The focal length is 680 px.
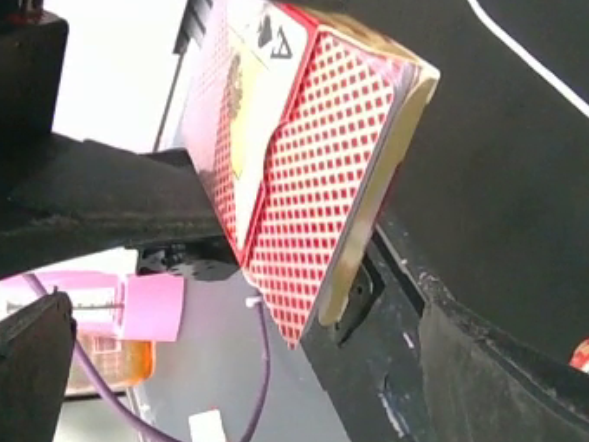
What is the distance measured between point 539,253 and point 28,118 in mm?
256

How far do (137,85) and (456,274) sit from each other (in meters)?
0.489

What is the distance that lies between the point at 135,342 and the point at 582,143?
0.643 m

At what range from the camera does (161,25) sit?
718 mm

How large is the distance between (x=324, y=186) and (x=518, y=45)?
0.815 ft

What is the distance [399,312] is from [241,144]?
290 mm

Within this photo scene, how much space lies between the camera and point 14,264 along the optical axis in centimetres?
17.5

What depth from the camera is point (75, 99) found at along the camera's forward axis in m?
0.741

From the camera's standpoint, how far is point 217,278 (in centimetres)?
49.1

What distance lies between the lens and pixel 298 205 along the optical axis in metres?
0.155

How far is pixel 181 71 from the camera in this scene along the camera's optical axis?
2.495ft

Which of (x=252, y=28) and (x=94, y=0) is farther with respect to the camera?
(x=94, y=0)

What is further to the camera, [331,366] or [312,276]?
[331,366]

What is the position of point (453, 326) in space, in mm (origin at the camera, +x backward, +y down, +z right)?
(-124, 19, 28)

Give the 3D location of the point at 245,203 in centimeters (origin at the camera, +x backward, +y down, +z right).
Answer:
(-17.8, -0.5, -1.3)

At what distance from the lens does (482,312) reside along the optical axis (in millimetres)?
380

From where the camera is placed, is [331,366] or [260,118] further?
[331,366]

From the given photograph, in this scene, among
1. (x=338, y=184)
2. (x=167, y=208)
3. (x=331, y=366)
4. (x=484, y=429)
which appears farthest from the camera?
(x=331, y=366)

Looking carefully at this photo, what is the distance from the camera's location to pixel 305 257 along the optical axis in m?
0.151

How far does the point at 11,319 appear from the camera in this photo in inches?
4.77

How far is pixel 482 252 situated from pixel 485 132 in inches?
2.57

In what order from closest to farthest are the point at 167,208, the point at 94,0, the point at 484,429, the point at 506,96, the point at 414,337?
the point at 484,429, the point at 167,208, the point at 506,96, the point at 414,337, the point at 94,0

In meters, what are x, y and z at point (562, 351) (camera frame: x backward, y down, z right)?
(-0.337, 0.063, 0.129)
